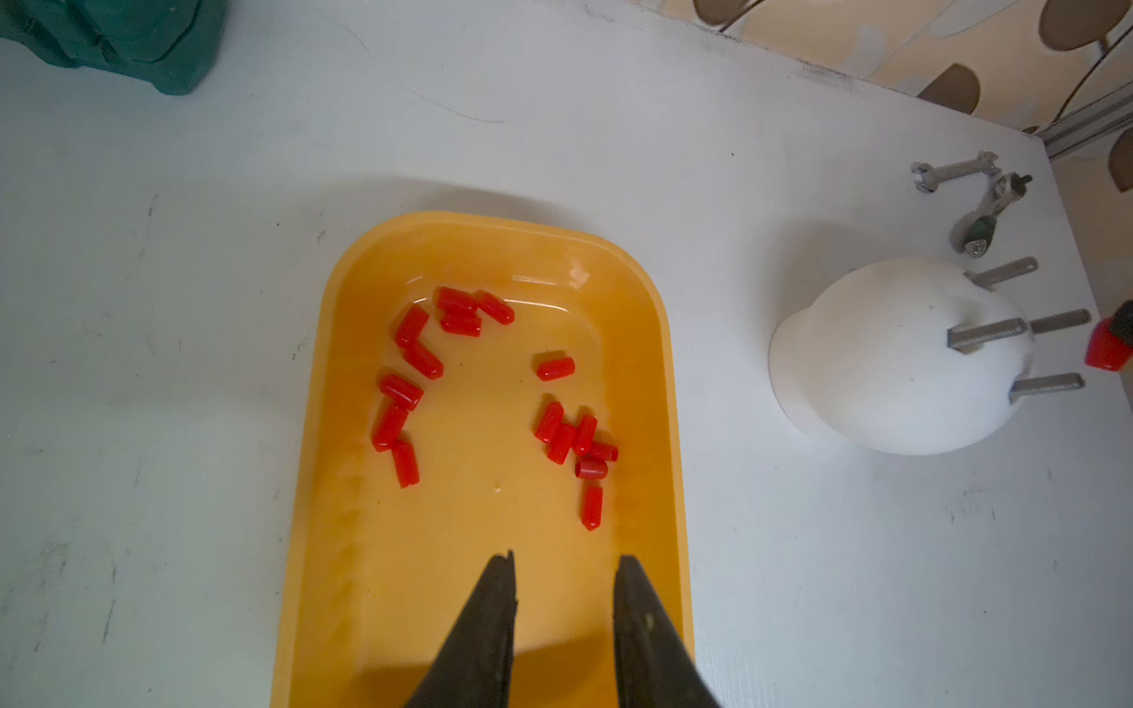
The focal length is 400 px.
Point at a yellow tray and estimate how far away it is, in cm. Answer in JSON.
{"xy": [391, 549], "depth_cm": 20.8}
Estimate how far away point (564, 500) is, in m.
0.237
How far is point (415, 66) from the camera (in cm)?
27.6
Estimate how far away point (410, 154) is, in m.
0.261
